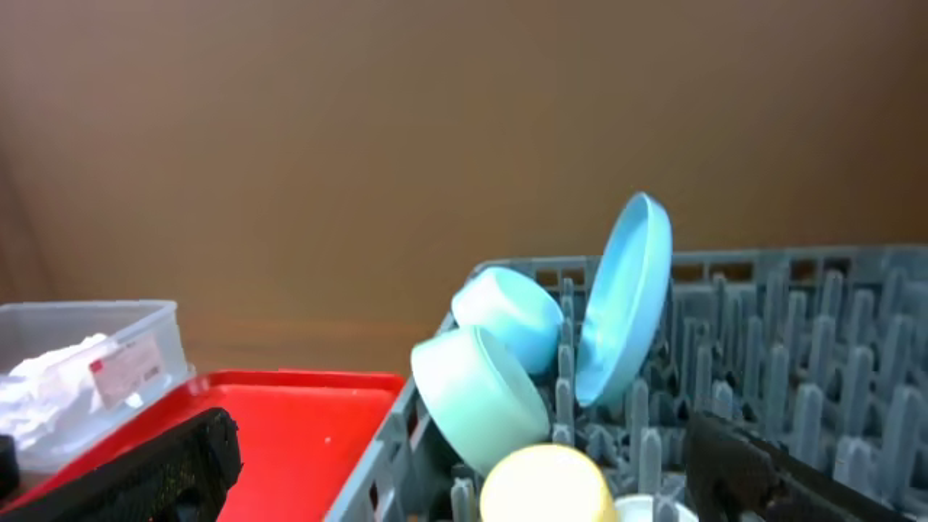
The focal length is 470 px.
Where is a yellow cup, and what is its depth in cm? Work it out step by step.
Pixel: (545, 483)
Edges: (485, 482), (605, 482)
Size in pixels = 605 - 485 = 120 px
Physical size ~ 5.4 cm
Depth = focal length * physical size / size in pixels = 470 * 5.4 / 120 = 21.1 cm
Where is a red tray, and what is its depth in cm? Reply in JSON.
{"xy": [308, 413], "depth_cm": 49.6}
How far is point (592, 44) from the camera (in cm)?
50.8
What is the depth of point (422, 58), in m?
0.560
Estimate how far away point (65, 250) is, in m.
0.820
